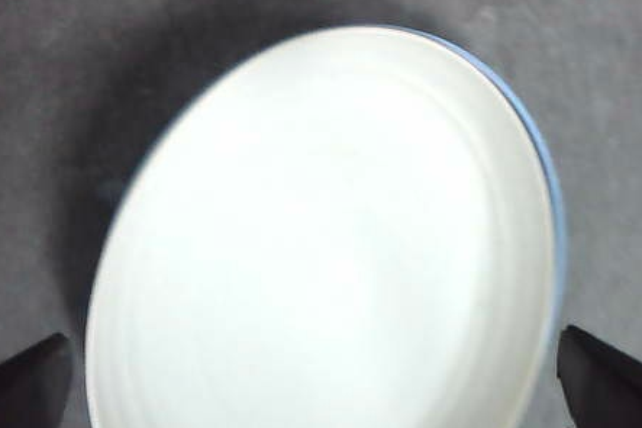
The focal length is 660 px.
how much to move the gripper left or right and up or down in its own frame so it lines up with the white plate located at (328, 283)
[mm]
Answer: right 3 mm / down 53 mm
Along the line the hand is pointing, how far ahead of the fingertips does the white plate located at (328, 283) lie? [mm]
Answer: 123 mm
